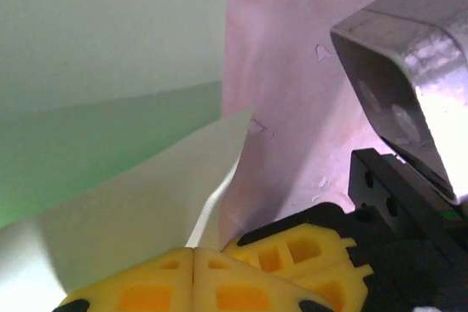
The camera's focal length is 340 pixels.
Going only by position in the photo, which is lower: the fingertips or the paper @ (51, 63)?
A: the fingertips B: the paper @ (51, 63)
A: the fingertips
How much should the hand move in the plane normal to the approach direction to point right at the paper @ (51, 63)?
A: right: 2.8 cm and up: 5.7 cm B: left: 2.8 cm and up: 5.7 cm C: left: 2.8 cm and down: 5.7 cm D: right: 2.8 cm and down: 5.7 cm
B: left: 2.8 cm and up: 5.7 cm
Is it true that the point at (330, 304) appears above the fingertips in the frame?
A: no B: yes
A: no
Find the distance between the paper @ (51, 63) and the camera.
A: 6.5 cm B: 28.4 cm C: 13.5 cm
A: 6.5 cm
